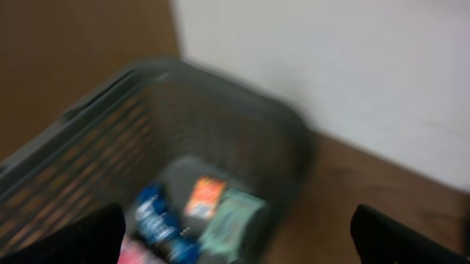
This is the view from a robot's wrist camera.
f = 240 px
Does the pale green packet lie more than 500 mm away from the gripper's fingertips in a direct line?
No.
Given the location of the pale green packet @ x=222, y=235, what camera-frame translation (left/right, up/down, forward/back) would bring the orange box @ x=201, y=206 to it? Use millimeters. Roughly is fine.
Right by 44 mm; down by 41 mm; back by 39 mm.
